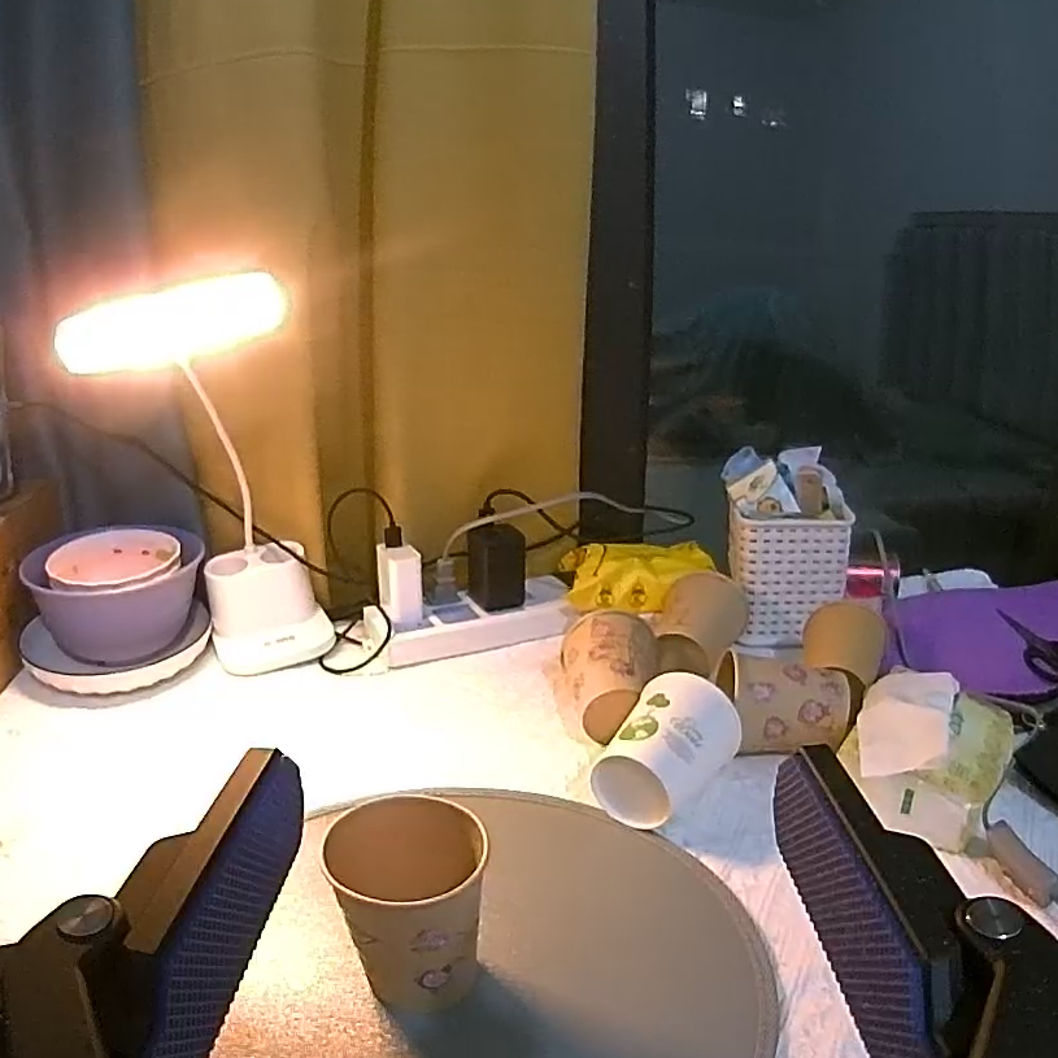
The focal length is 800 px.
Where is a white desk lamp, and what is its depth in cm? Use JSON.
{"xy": [264, 614], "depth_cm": 65.3}
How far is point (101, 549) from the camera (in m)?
0.635
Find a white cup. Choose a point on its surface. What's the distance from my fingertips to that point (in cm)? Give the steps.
Where the fingertips would meet: at (545, 763), depth: about 12.9 cm
White cup: at (682, 732), depth: about 44.8 cm
Ahead = object depth - fingertip depth = 44.8 - 12.9 = 31.9 cm
Right of the fingertips: about 8.1 cm
Down from the fingertips: about 7.3 cm
Straight-line distance = sqrt(ahead^2 + right^2 + down^2) = sqrt(31.9^2 + 8.1^2 + 7.3^2) = 33.7 cm
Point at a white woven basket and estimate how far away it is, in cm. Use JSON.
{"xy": [791, 562], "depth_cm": 64.2}
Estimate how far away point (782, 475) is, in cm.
66.0
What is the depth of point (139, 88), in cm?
49.4
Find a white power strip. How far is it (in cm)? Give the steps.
Location: (458, 626)
Edge pixels: (390, 638), (569, 602)
Apparent size = sqrt((569 - 390)^2 + (638 - 602)^2) = 183 px
Physical size: about 16.1 cm
Depth = focal length * physical size / apparent size = 800 * 16.1 / 183 = 70.4 cm
